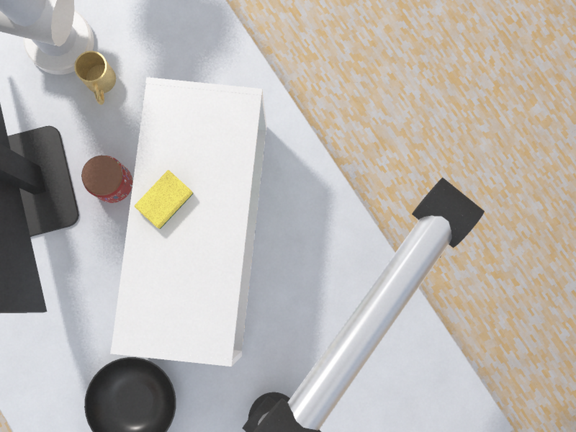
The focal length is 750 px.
How far is the jar at x=106, y=178 from where the picture was taken?
1.5 m
If I'm looking through this camera, how far away is the mug at x=93, y=70?
1.6 m
What's the range from the camera to the bowl at x=130, y=397?
1.5 m
So which is further, the point at x=499, y=312 or the sponge at x=163, y=199?
the point at x=499, y=312
Looking at this photo, what's the depth of the point at x=55, y=159?
1.6 m
